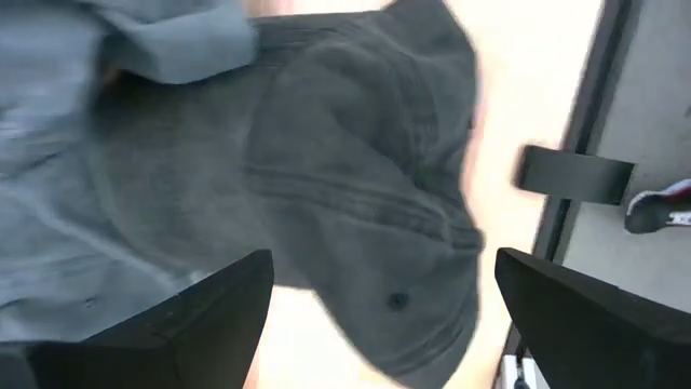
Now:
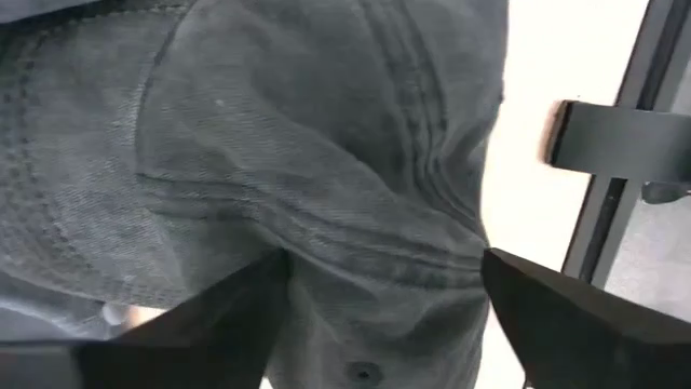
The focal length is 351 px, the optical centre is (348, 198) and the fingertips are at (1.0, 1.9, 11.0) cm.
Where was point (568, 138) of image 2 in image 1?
[531, 171]
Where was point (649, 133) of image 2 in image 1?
[584, 169]
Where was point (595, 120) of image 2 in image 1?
[549, 159]
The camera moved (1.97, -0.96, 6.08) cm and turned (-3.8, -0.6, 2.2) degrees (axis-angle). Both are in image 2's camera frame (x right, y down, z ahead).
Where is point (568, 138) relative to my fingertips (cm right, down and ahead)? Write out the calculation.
Match in image 1: (531, 171)
Lens distortion: small
Without the rotation = (531, 171) rotated by (3.8, 0.6, -2.2) degrees = (536, 140)
Disparity in x = 536 − 568 = -32 px
Pixels from centre = 536 − 348 = 188 px
Depth = (focal length × move right − pixels from centre × move ahead) ÷ disparity = (351 × 1.97 − 188 × 6.08) ÷ (-32) = (691.47 − 1143.04) ÷ (-32) = -451.57 ÷ (-32) = 14.1 cm
Right of the camera = (x − centre x) × depth ÷ focal length = (568 − 348) × 14.1 ÷ 351 = 8.8 cm
Down from the camera = (y − centre y) × depth ÷ focal length = (138 − 198) × 14.1 ÷ 351 = -2.4 cm
Offset = (right, down, depth) − fingertips = (8.8, -2.4, 14.1) − (1.0, 1.9, 11.0) = (7.8, -4.3, 3.1) cm
Between the fingers? no
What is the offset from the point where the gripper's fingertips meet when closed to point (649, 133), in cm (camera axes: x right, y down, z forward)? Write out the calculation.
Match in image 1: (584, 169)
Lens distortion: small
Without the rotation = (584, 169) rotated by (3.8, 0.6, -2.2) degrees = (590, 136)
Disparity in x = 590 − 649 = -59 px
Pixels from centre = 590 − 348 = 242 px
Depth = (focal length × move right − pixels from centre × move ahead) ÷ disparity = (351 × 1.97 − 242 × 6.08) ÷ (-59) = (691.47 − 1471.36) ÷ (-59) = -779.89 ÷ (-59) = 13.2 cm
Right of the camera ≈ 11.5 cm
Down from the camera ≈ -2.5 cm
Offset = (right, down, depth) − fingertips = (11.5, -2.5, 13.2) − (1.0, 1.9, 11.0) = (10.5, -4.4, 2.2) cm
Between the fingers? no
